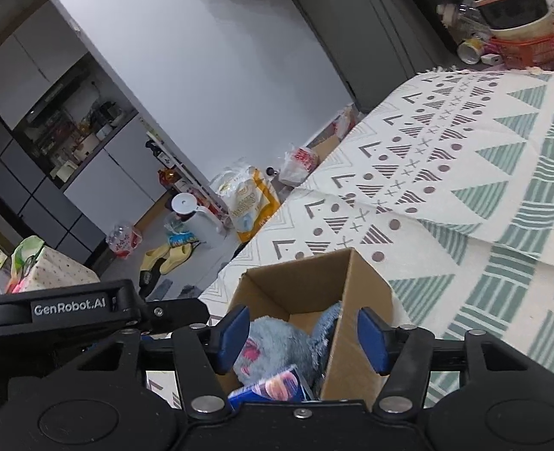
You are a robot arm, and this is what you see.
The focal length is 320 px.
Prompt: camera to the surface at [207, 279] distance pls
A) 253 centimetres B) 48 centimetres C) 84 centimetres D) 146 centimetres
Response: D

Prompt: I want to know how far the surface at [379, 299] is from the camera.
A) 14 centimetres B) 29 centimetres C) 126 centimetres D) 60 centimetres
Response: B

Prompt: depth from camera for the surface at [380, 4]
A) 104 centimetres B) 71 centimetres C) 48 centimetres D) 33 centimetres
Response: A

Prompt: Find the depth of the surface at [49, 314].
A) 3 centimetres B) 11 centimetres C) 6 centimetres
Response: B

